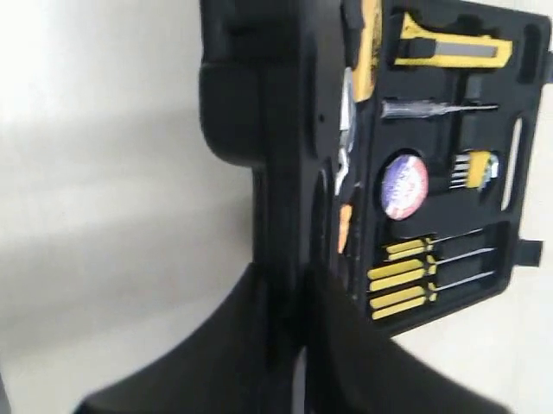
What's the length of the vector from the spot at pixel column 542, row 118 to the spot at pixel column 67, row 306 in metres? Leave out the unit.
0.505
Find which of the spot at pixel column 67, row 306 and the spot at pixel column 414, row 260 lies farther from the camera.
spot at pixel column 414, row 260
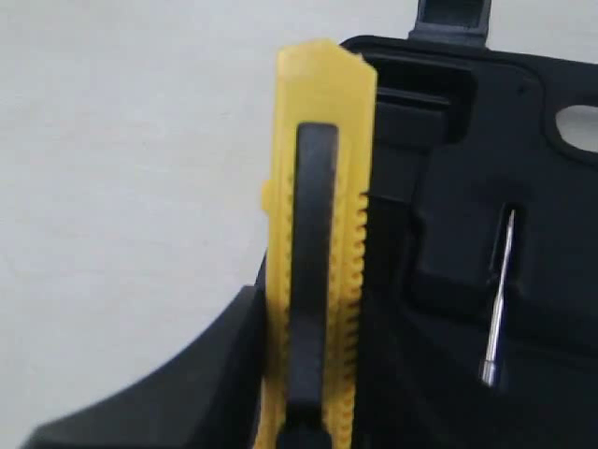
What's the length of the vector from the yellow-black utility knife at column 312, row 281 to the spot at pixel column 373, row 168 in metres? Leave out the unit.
0.088
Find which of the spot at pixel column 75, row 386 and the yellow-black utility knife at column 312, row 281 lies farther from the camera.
spot at pixel column 75, row 386
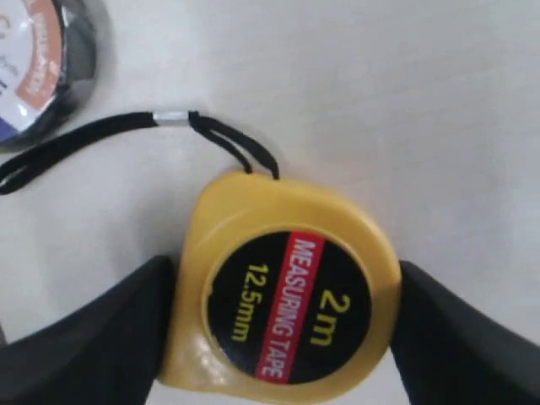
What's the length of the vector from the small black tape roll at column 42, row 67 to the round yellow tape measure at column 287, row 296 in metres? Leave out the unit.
0.077
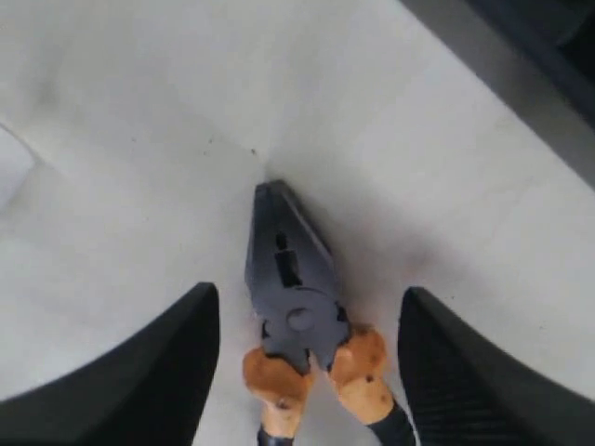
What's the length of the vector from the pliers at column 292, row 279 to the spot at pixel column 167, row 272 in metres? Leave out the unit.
0.041
